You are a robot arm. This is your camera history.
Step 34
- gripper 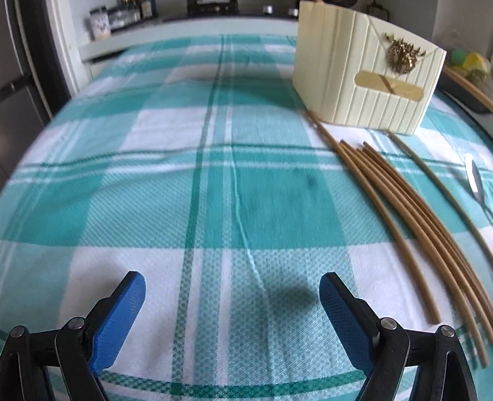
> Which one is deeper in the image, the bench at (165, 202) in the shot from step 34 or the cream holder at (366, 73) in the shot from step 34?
the cream holder
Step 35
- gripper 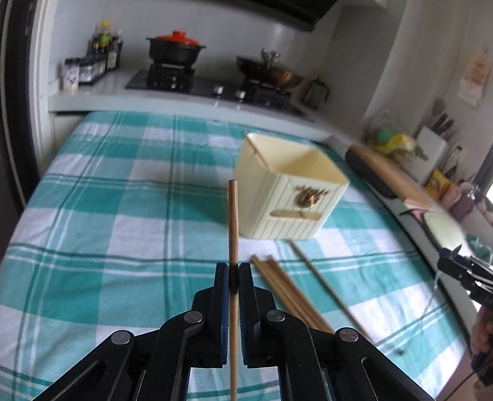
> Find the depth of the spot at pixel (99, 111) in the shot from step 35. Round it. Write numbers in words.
fifty-seven centimetres
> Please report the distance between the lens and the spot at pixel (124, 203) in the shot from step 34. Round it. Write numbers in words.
fifteen centimetres
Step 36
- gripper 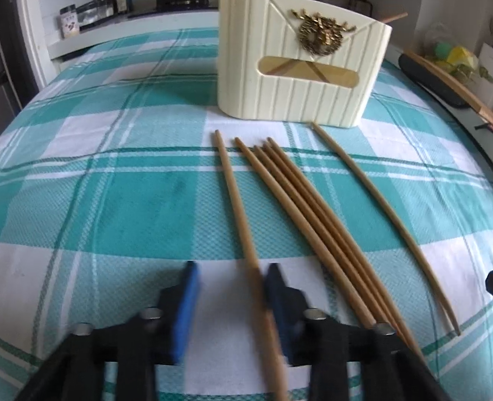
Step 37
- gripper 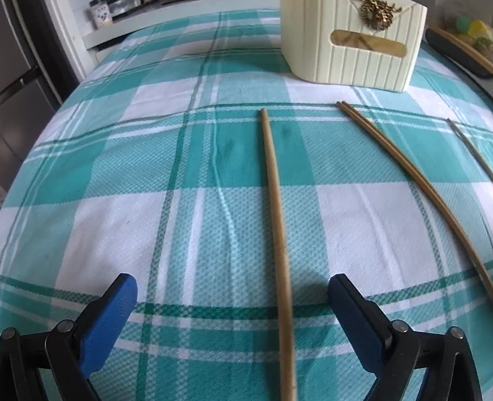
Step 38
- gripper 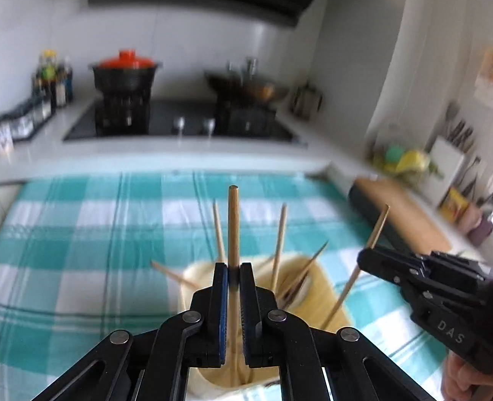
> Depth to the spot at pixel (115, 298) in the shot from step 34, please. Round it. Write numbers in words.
eight centimetres
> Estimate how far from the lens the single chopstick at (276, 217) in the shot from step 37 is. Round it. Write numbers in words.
thirteen centimetres
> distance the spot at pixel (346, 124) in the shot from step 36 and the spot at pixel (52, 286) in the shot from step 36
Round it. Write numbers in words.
twenty-nine centimetres
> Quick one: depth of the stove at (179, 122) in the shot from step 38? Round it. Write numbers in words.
sixty-one centimetres
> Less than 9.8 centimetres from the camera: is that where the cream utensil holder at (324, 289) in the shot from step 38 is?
no
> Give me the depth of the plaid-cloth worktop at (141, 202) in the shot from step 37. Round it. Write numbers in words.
fifteen centimetres
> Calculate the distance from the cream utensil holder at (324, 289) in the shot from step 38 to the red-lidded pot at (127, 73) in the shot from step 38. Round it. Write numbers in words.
seventy-one centimetres
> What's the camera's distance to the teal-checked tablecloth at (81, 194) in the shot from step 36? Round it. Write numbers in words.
fifteen centimetres
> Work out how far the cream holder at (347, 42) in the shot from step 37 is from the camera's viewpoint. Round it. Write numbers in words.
nineteen centimetres
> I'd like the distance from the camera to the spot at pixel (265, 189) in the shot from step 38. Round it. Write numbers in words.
fifty-nine centimetres
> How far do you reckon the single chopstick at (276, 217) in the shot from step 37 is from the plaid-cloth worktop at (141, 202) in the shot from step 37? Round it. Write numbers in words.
nine centimetres
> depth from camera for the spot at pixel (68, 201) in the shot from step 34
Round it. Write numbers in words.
fifteen centimetres
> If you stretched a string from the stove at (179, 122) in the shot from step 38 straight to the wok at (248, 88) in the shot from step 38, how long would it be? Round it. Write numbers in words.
twenty-four centimetres
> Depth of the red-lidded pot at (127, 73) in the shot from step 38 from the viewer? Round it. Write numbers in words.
fifty-five centimetres
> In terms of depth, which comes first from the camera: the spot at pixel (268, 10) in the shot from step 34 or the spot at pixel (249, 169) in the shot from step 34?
the spot at pixel (249, 169) in the shot from step 34
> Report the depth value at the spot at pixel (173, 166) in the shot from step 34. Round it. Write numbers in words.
eighteen centimetres
